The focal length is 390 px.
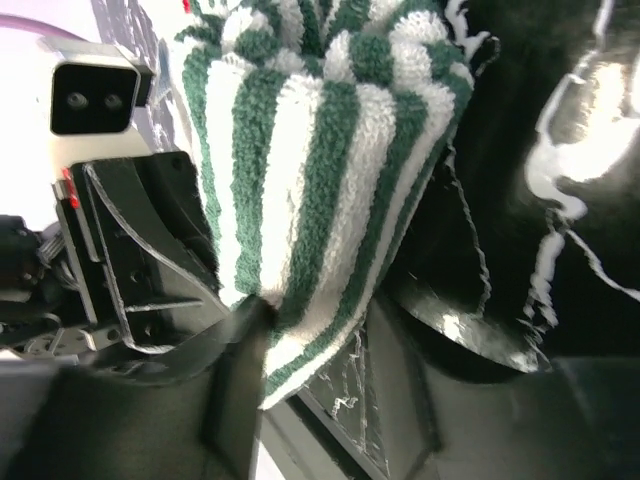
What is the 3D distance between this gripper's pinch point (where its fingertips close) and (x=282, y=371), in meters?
0.033

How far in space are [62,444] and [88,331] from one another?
200mm

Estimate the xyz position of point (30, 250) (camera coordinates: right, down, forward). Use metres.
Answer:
(-0.179, 0.004, 0.236)

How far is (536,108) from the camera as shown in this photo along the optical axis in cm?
9.2

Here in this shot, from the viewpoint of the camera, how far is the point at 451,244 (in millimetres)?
126

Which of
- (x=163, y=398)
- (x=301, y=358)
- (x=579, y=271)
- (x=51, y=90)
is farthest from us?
(x=51, y=90)

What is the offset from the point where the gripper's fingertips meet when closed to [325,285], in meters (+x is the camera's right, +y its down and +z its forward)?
(0.002, -0.007, -0.032)

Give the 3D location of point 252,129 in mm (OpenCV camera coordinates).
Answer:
(-16, -26, 89)

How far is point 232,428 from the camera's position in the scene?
8.0 cm

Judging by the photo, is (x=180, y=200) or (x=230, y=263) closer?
(x=230, y=263)

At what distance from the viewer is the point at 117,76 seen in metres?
0.203

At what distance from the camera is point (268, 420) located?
37.4 centimetres

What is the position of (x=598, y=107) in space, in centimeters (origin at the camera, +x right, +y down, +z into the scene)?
(5.8, -2.9, 8.2)

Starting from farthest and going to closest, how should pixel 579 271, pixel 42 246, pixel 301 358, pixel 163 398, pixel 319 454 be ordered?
pixel 319 454
pixel 42 246
pixel 301 358
pixel 579 271
pixel 163 398

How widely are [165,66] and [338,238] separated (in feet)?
1.004

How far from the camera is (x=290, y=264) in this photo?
11.1 centimetres

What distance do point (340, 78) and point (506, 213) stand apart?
0.057 m

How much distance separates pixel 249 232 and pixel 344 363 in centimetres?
12.9

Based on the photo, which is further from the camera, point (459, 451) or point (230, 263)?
point (230, 263)

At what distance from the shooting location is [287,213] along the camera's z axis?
0.328 feet

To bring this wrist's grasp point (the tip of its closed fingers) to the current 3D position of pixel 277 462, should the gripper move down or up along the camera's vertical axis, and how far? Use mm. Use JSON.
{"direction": "down", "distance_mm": 199}

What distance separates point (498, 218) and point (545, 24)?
0.157 ft

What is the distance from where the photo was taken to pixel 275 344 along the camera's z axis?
13.9 cm

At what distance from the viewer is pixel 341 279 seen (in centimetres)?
11.6

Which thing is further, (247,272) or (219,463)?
(247,272)

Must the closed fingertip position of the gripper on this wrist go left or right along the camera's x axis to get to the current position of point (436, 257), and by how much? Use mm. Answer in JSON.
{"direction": "right", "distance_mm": 40}

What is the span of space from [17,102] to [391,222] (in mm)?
684
